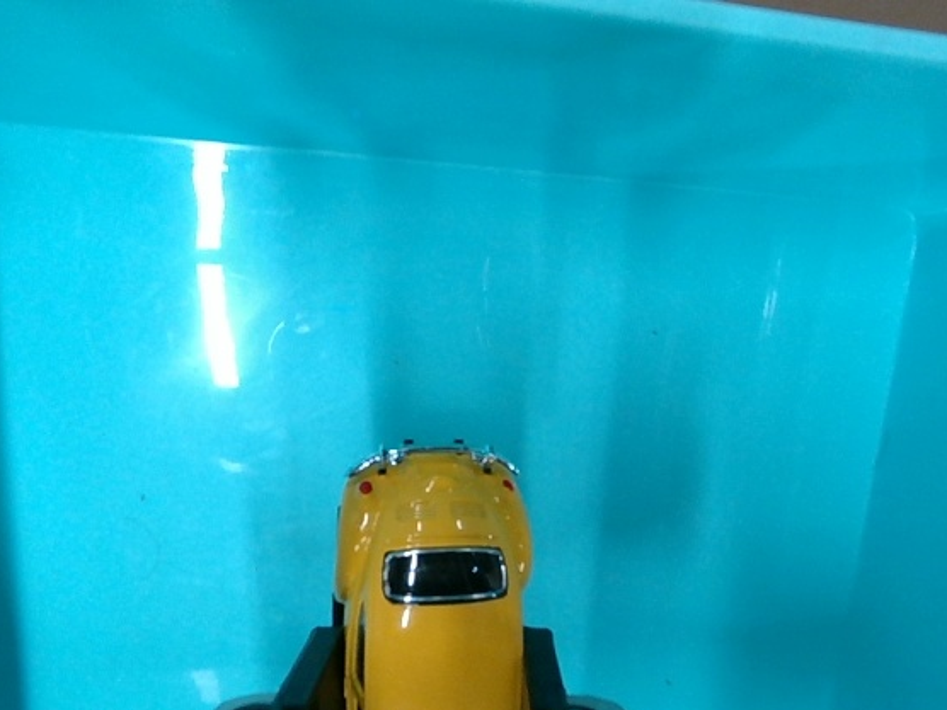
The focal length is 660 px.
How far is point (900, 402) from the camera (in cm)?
23.3
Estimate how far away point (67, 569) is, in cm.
20.2
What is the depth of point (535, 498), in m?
0.222
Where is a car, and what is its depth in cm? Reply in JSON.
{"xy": [433, 596], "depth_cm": 13.6}
